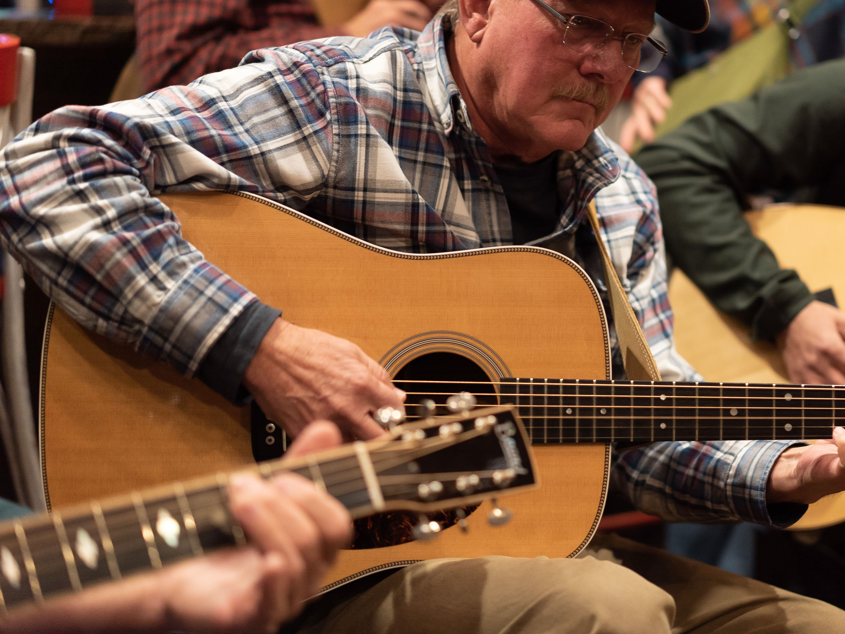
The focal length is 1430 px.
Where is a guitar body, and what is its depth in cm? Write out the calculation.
Location: (367, 310)
Endpoints: (44, 373), (609, 361)
Size in the image = sqrt((609 - 44)^2 + (373 - 361)^2) = 565 px
Real size ≈ 48.5 cm
Depth = focal length * real size / size in the image = 1430 * 48.5 / 565 = 122.8 cm
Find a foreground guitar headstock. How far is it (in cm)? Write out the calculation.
Location: (450, 463)
Endpoints: (329, 491), (530, 446)
Size in the image = sqrt((530 - 329)^2 + (491 - 446)^2) = 206 px
Real size ≈ 15.2 cm
Depth = focal length * real size / size in the image = 1430 * 15.2 / 206 = 105.5 cm
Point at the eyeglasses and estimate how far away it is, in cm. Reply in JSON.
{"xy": [600, 35], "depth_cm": 131.3}
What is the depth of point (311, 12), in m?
1.851
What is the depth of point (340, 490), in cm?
100.4
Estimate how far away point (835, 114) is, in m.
1.760
